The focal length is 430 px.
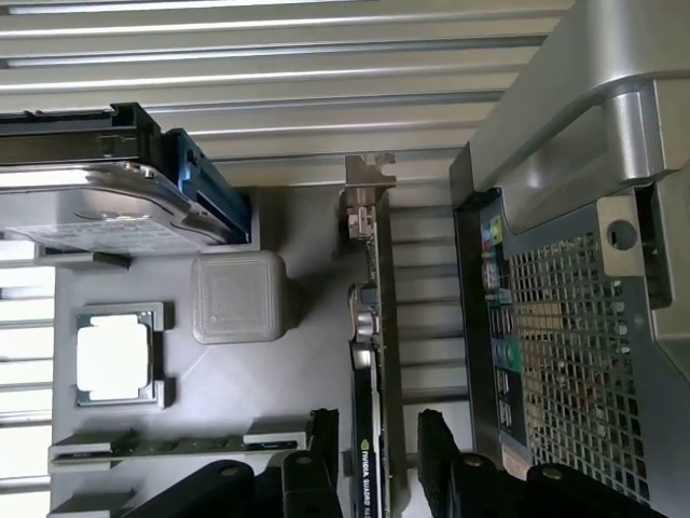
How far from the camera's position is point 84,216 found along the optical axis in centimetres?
16.7

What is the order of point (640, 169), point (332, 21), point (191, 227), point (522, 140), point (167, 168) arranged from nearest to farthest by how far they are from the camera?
point (640, 169)
point (167, 168)
point (522, 140)
point (191, 227)
point (332, 21)

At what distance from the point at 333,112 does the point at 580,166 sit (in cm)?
18.4

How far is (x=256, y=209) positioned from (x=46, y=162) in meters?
0.121

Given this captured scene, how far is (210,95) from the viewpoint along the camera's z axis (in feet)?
0.965

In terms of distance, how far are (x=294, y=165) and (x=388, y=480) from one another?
0.199m

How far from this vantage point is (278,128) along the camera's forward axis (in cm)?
29.2

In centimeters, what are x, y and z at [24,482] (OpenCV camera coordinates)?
(-20.2, 13.8, 26.6)

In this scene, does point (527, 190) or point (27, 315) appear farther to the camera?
point (27, 315)

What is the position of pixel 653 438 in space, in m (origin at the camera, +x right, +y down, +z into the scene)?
(0.091, 0.051, 0.123)

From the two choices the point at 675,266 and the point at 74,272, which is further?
the point at 74,272

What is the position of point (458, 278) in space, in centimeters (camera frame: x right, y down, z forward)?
(7.5, 1.0, 27.9)

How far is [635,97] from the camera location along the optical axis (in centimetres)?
12.0

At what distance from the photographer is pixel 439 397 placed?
0.272m

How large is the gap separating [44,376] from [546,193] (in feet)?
1.025

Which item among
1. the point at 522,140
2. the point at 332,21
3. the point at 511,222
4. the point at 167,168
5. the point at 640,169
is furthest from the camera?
the point at 332,21

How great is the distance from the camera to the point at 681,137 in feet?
0.378

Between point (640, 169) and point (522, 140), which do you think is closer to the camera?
point (640, 169)

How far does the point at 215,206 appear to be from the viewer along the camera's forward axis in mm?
189

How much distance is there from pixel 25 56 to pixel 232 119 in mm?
157

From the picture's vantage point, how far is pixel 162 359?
267mm

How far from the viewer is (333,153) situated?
0.948 feet

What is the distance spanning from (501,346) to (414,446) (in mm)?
86
